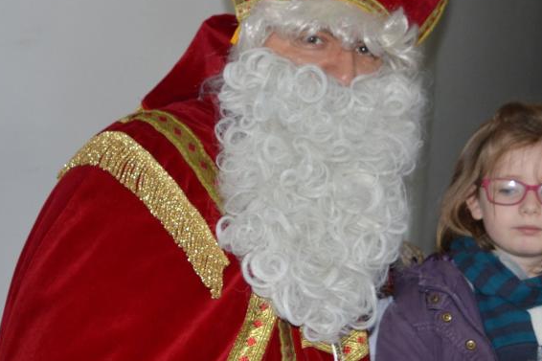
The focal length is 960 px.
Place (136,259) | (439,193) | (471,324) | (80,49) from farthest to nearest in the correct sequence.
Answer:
(439,193), (80,49), (471,324), (136,259)

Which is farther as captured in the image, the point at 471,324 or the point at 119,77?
the point at 119,77

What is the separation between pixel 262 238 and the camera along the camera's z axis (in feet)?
5.18

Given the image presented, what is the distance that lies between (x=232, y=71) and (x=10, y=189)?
1069mm

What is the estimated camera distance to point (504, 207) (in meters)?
1.83

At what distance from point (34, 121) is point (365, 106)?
3.90 ft

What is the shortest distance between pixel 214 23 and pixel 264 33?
0.60 feet

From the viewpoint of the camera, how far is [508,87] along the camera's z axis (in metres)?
5.60

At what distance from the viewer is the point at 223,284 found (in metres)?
1.57

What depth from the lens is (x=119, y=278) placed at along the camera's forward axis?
4.96 feet

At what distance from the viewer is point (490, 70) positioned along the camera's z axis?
5.24 m

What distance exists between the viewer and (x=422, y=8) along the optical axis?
6.11 ft

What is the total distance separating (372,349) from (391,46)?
23.7 inches

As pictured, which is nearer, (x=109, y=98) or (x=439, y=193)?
(x=109, y=98)

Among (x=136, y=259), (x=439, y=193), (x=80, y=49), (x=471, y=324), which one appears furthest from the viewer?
(x=439, y=193)

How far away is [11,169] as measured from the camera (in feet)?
8.22

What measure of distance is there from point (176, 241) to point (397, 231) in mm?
398

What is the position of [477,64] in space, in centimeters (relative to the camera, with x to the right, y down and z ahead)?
(109, -61, 501)

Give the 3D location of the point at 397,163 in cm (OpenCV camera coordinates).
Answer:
(23, -3, 171)

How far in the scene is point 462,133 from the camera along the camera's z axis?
494 centimetres

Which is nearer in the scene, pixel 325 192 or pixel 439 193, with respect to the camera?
pixel 325 192

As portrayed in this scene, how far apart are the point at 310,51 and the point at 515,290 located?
60 cm

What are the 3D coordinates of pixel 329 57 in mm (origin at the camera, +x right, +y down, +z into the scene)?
(106, -221, 1710)
